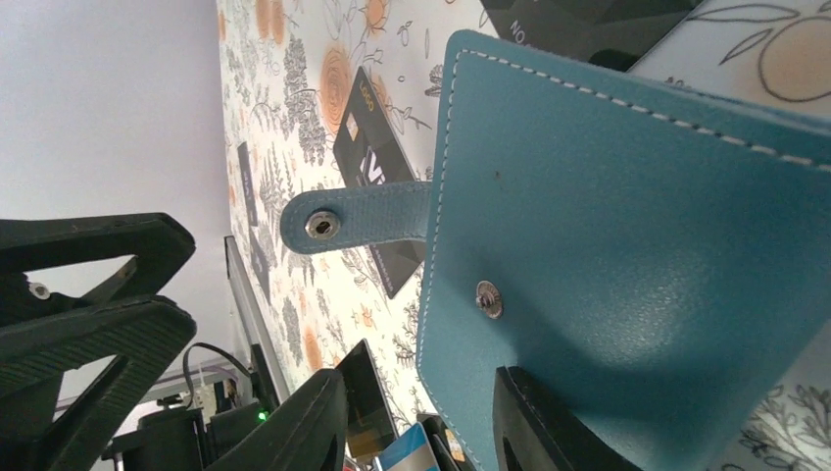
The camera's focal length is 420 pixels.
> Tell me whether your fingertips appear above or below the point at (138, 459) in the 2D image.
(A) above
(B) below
(A) above
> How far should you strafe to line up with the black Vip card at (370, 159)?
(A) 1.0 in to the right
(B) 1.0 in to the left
(B) 1.0 in to the left
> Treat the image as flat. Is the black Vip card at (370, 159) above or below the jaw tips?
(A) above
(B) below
(A) above
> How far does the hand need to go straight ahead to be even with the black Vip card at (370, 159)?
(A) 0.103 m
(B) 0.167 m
(A) 0.103 m
